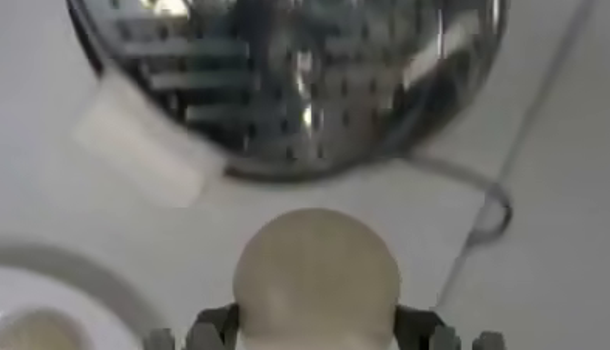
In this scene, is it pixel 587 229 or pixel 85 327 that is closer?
pixel 85 327

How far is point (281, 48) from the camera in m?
0.380

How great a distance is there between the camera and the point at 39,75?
1.509ft

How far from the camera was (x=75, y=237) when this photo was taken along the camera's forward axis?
45.3 cm

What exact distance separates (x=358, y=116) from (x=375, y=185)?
17.7cm

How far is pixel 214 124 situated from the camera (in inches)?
14.65

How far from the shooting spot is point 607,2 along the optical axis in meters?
0.687

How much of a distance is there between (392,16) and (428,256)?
0.924 ft

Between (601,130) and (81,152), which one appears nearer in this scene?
(81,152)

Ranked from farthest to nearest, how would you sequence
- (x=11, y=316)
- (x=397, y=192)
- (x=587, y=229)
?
(x=587, y=229), (x=397, y=192), (x=11, y=316)

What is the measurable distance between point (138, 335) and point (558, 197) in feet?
1.625

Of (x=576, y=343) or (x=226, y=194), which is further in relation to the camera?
(x=576, y=343)

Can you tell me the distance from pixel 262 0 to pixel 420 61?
4.98 inches

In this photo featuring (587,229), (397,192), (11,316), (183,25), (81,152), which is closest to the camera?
(183,25)

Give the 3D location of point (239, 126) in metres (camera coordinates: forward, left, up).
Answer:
(0.376, 0.049, 0.036)

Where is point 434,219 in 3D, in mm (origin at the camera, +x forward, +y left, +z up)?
(570, -144, -50)

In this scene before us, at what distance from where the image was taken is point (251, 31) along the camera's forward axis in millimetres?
375

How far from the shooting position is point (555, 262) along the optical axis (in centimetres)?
60.2

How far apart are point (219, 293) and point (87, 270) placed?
123 millimetres

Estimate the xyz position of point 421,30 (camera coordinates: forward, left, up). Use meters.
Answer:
(0.391, -0.088, 0.109)

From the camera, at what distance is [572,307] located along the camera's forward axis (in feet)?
2.000

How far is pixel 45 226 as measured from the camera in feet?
1.466

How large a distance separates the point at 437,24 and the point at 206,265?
0.297 metres
